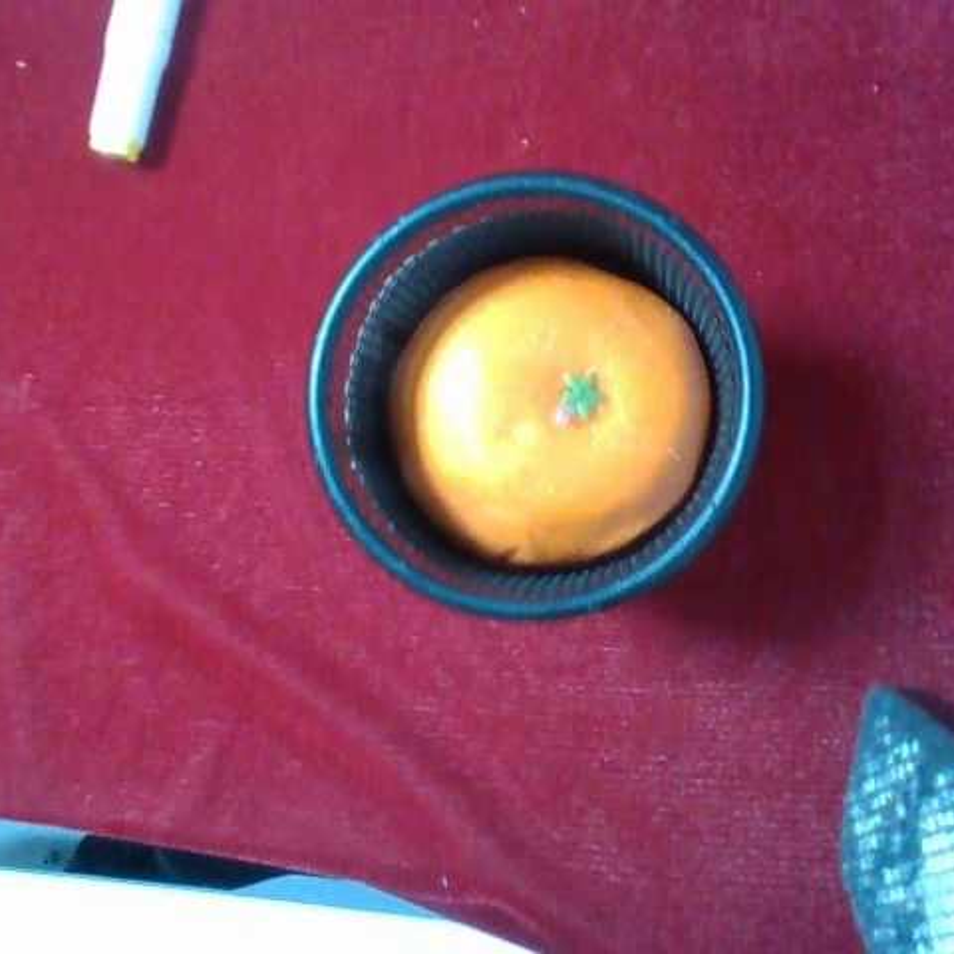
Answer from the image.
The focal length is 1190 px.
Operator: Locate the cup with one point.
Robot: x=354, y=426
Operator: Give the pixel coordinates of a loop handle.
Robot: Not in view
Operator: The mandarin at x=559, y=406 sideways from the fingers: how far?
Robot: 46 millimetres right
